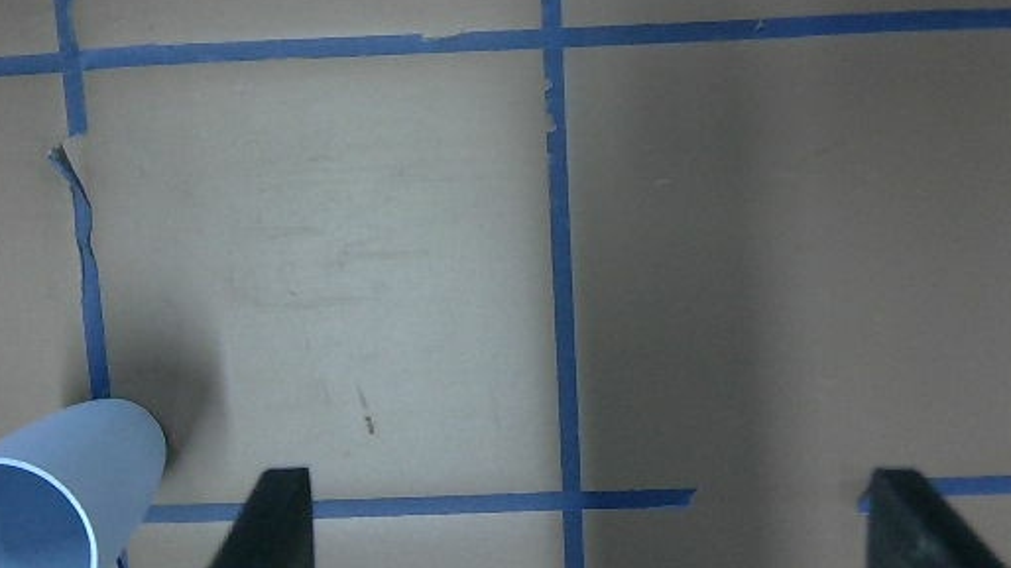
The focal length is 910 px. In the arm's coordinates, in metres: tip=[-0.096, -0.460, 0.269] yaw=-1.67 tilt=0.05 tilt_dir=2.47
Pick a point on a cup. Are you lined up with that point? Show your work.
Cup: at (16, 529)
Going straight down, the gripper lands at: (555, 200)
Offset right in the picture ≈ -0.232 m
Offset up in the picture ≈ -0.131 m
Picture right, in the arm's axes = (cos(yaw), sin(yaw)) = (cos(-1.67), sin(-1.67)) = (-0.099, -0.995)
Picture up, in the arm's axes = (-sin(yaw), cos(yaw)) = (0.995, -0.099)
Move = offset right × picture right + offset up × picture up = -0.232 × (-0.099, -0.995) + (-0.131) × (0.995, -0.099) = (-0.107, 0.244) m
Goal = tip + move = (-0.096, -0.460) + (-0.107, 0.244) = (-0.203, -0.216) m
Distance to move = √((-0.107)² + 0.244²) = 0.266 m
Lined up (within 0.02 m)? 0.266 ≥ 0.02, so no
